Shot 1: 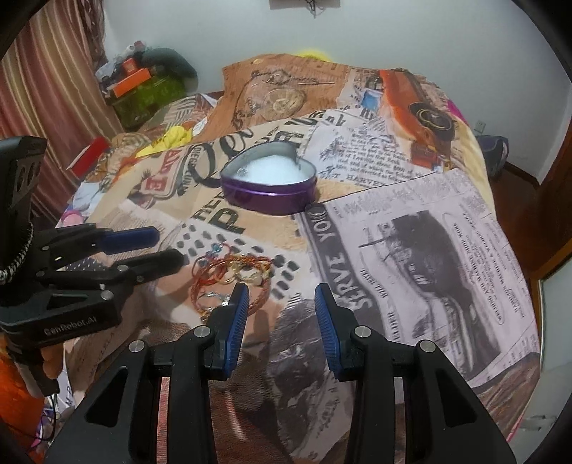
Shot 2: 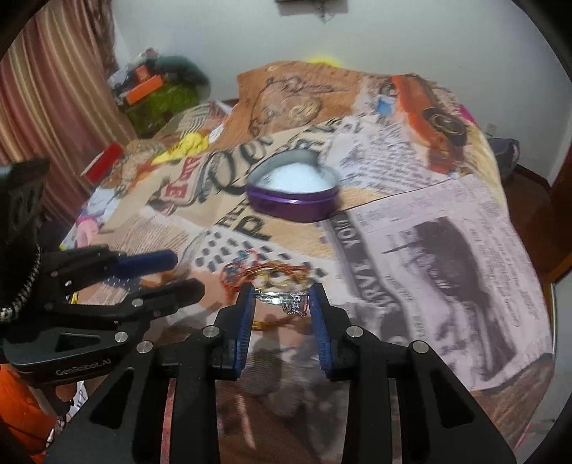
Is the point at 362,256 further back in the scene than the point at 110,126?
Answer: No
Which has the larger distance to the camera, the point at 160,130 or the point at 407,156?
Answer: point at 160,130
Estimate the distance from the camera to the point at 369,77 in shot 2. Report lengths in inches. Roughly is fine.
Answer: 23
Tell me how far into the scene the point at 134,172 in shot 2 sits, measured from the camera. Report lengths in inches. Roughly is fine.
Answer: 29
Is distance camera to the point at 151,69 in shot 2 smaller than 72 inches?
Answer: Yes
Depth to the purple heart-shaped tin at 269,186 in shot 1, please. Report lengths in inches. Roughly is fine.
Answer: 8
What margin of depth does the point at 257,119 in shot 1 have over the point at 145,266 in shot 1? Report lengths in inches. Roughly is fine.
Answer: 15
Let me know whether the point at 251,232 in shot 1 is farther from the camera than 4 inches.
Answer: Yes
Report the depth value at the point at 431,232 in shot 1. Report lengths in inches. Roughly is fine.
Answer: 7
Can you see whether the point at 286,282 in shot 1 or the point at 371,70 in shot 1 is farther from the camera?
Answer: point at 371,70 in shot 1
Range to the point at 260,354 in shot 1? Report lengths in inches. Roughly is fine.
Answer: 5
